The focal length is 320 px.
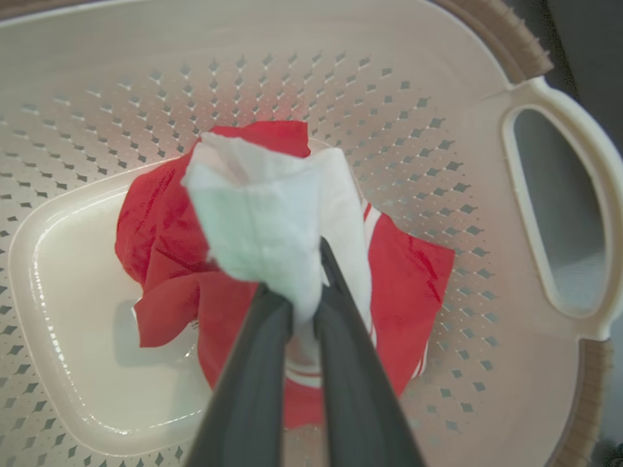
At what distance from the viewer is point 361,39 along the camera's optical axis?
14.1cm

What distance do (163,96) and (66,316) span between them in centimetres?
16.0

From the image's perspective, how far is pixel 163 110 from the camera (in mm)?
159

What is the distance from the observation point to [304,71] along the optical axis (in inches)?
6.32

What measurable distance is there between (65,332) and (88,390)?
0.04 meters

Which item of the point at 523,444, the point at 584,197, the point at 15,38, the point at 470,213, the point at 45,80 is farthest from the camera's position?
the point at 584,197

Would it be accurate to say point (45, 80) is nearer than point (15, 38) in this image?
No

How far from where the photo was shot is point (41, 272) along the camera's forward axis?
198mm

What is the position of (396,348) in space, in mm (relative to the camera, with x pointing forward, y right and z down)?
(172, 46, 62)

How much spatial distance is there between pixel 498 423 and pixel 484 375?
0.02 m

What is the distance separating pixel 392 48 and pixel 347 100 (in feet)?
0.15

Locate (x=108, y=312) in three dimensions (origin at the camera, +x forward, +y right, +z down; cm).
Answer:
(21.4, -13.8, 5.4)

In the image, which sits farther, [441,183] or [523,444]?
[441,183]

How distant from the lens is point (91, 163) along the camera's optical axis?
7.06 inches

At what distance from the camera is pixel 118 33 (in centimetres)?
10.4

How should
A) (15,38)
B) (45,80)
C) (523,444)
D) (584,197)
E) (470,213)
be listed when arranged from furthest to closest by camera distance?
(584,197) > (470,213) > (523,444) > (45,80) > (15,38)

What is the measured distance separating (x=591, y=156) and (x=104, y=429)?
0.999 feet

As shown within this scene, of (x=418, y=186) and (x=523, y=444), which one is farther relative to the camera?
(x=418, y=186)

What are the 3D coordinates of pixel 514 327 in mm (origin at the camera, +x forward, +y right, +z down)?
(161, 104, 48)

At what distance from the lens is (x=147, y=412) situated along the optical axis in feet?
0.71

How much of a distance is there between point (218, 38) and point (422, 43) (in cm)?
8.8

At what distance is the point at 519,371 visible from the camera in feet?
0.51

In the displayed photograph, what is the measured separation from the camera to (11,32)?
8.8cm
